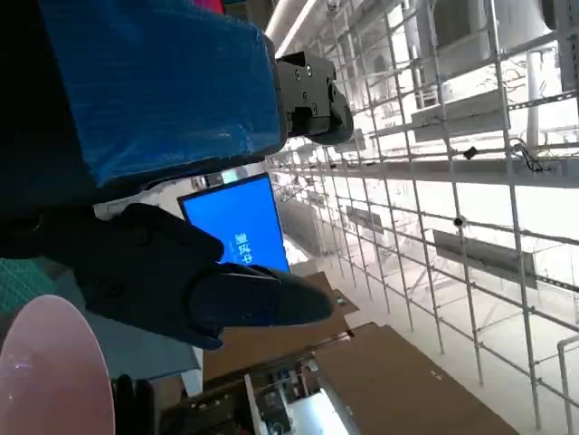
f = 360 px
Prompt: What's the depth to the surface at (436, 92)?
Response: 3.08 meters

Prompt: What's the depth to the surface at (526, 369)?
Response: 2.74 meters

Prompt: What's the depth to the surface at (468, 84)?
Response: 2.76 meters

Prompt: What's the depth to the surface at (450, 120)?
Response: 2.99 meters

